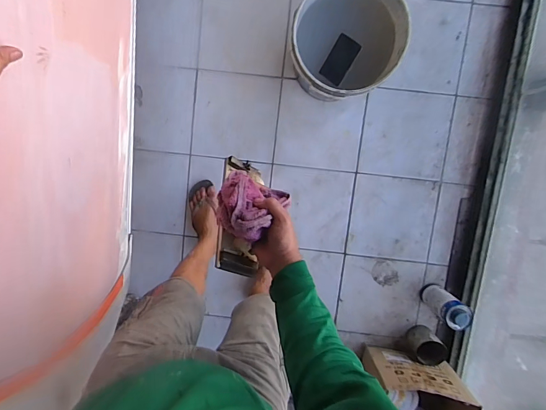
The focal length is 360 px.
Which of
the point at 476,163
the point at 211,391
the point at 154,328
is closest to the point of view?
the point at 211,391

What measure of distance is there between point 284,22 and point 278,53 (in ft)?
0.344

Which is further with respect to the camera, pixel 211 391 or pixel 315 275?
pixel 315 275

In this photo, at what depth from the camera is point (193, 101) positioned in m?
1.315

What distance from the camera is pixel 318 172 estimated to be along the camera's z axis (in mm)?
1340

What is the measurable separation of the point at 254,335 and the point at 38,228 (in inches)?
18.22

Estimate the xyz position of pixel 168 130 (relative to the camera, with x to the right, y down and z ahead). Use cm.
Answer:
(-39.1, -27.6, 133.6)

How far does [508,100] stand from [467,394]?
3.175 ft

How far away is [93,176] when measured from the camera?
74.5 cm

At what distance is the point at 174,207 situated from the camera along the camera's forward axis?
1360 millimetres

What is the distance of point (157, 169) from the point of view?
4.445 ft

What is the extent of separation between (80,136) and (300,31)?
2.193 ft

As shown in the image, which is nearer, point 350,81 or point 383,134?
point 350,81

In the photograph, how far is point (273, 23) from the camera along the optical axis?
126.5 centimetres

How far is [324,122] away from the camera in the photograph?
4.337 ft

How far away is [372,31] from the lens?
1034 mm

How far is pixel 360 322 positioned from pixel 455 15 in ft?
3.793

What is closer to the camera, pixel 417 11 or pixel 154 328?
pixel 154 328

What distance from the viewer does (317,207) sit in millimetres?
1351

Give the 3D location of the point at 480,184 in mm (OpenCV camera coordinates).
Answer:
(719, -70, 1310)

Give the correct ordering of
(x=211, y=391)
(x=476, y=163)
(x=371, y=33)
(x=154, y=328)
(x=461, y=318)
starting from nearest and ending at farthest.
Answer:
(x=211, y=391) → (x=154, y=328) → (x=371, y=33) → (x=461, y=318) → (x=476, y=163)

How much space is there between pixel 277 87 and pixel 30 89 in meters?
0.891

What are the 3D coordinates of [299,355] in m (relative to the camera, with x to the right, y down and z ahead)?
(0.037, 0.210, 0.511)
